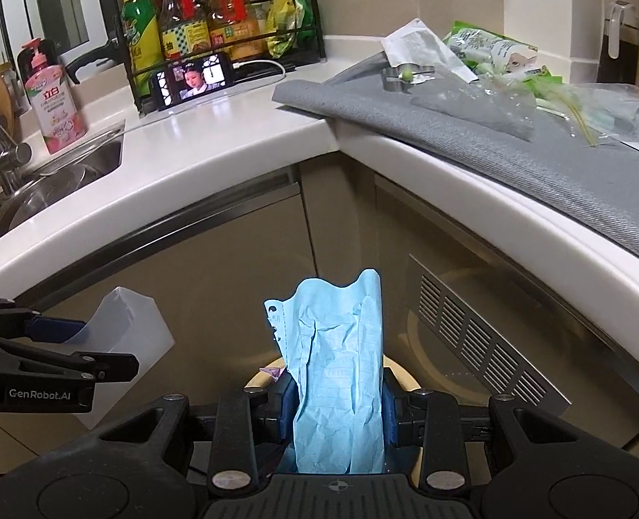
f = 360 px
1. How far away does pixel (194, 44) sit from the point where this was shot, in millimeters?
591mm.
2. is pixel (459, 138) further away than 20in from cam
No.
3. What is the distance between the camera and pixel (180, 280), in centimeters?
39.3cm.
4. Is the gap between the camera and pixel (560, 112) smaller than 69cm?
Yes.
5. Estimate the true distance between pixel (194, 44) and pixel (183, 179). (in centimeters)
44.8cm.
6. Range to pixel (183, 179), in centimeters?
32.8cm.
